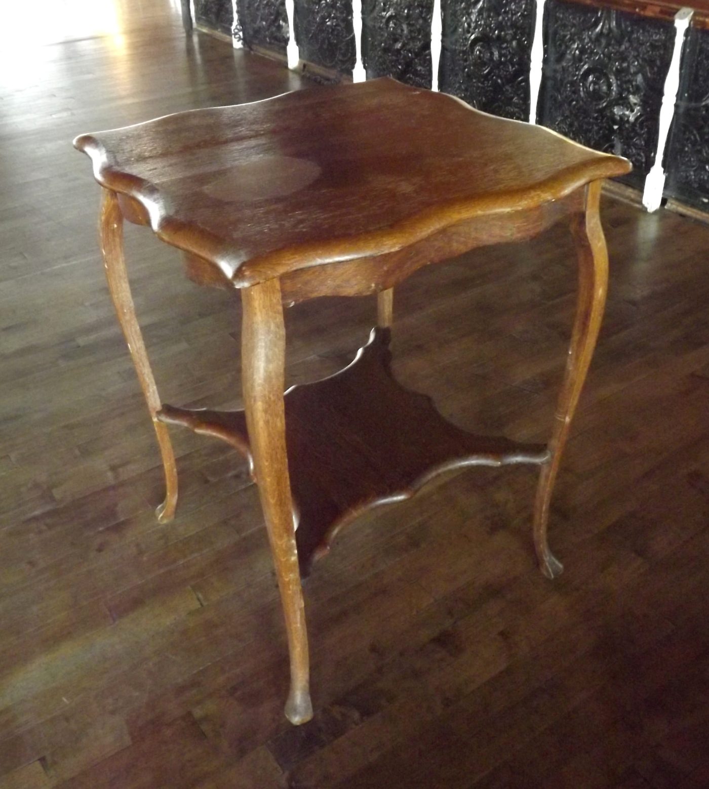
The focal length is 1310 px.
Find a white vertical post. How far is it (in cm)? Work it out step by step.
Position in the image: (666, 114)
Opposite edges: (651, 210), (683, 8)
Size in the image = √((683 - 651)² + (210 - 8)²) = 205 px
Real size ≈ 57.7 cm
Depth = focal length · real size / size in the image = 1310 · 57.7 / 205 = 368.7 cm
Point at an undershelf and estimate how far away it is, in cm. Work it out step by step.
Position in the image: (360, 444)
Opposite edges: (161, 419), (543, 447)
Size in the image = √((543 - 161)² + (447 - 419)²) = 383 px
Real size ≈ 65.4 cm
Depth = focal length · real size / size in the image = 1310 · 65.4 / 383 = 223.7 cm
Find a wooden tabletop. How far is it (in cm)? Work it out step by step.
Position in the image: (331, 173)
Opposite edges: (102, 184), (623, 161)
Size in the image = √((623 - 102)² + (184 - 161)²) = 522 px
Real size ≈ 77.0 cm
Depth = focal length · real size / size in the image = 1310 · 77.0 / 522 = 193.2 cm
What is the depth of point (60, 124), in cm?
509.7
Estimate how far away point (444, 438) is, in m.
2.250
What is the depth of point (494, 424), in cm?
279.4
